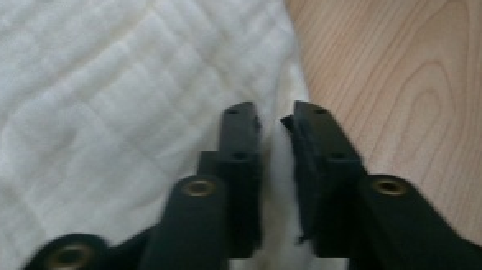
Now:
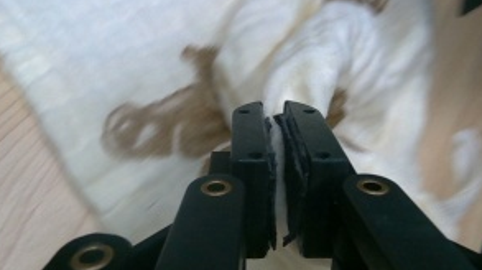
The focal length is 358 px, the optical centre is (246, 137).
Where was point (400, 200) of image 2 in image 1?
on the gripper
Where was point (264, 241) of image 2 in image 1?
on the gripper
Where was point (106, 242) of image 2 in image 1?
on the gripper
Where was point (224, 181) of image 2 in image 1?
on the gripper
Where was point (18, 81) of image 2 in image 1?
out of view
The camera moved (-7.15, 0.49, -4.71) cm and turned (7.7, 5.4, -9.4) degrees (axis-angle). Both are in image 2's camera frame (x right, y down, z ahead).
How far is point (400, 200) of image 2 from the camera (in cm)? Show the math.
Match in image 1: it moves with the camera, so can't triangulate
Estimated depth ≈ 6.7 cm
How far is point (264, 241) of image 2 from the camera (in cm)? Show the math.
Match in image 1: it moves with the camera, so can't triangulate
Estimated depth ≈ 8.1 cm
